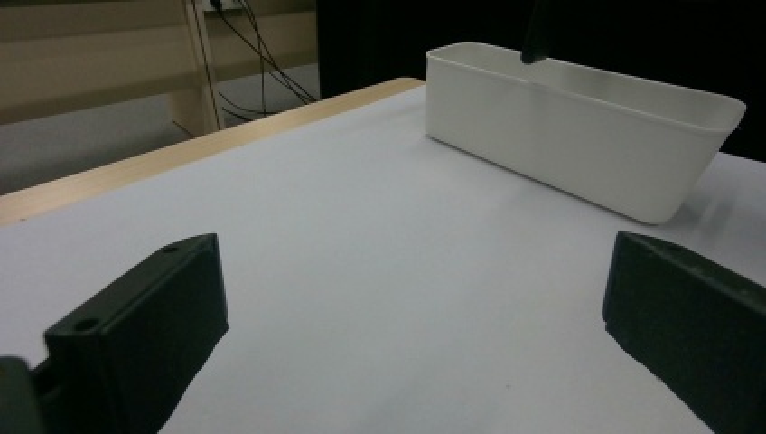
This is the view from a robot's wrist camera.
Along its longest axis, the bin measures 0.255 m.
